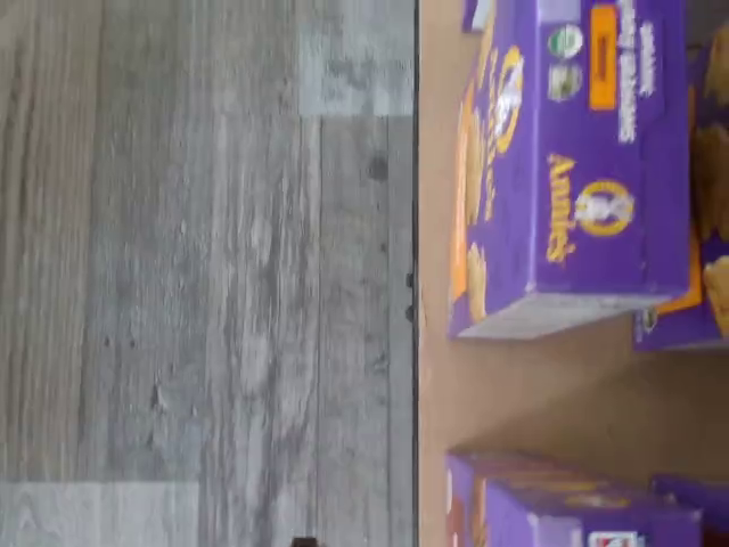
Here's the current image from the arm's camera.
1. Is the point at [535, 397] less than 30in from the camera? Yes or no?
yes
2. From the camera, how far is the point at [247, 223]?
From the lens, the point at [247, 223] is about 18.6in away.
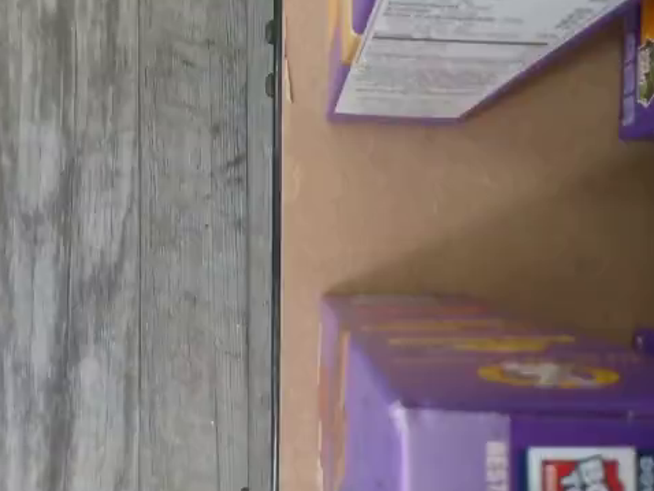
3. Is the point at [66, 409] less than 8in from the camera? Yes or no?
no
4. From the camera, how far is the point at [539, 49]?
From the lens, the point at [539, 49] is about 6.9in away.
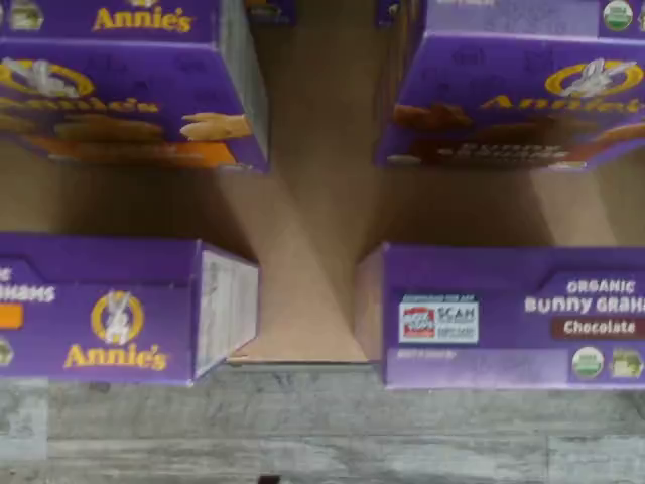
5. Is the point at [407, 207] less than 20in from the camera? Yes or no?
yes
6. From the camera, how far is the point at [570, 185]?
From the lens, the point at [570, 185] is about 15.7in away.
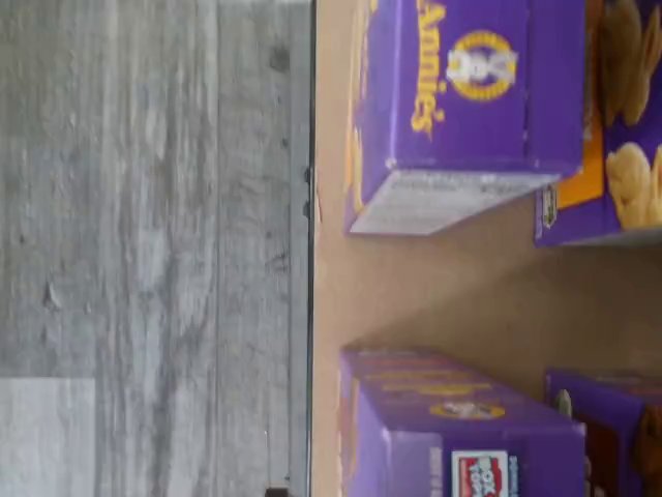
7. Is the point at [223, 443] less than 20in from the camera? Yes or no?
yes
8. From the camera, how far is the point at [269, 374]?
From the lens, the point at [269, 374] is about 16.1in away.
